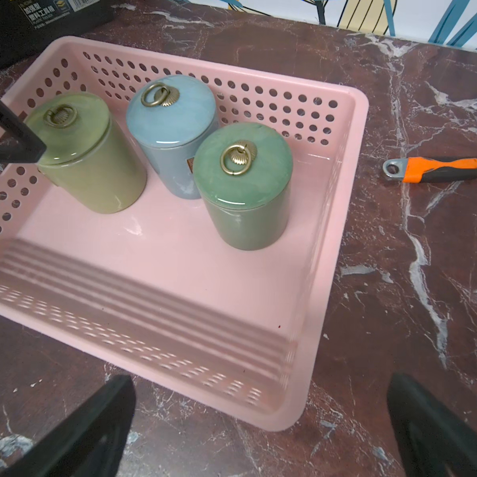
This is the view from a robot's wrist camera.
Input: Left of the end effector or right of it, where's the green canister at [243, 159]?
Output: left
Input: How much should the hand move in the plane at right angles to the fingers to point right at the blue canister at [171, 118] in centimeters?
Output: left 7.6cm, up 6.9cm
Input: Figure out if the end effector must move up or down in its own image frame to point at the green canister at [243, 159].
Output: up
Input: how much further does the gripper need to advance to be level with the green canister at [243, 159]
Use centimeters.
Output: 14.0cm
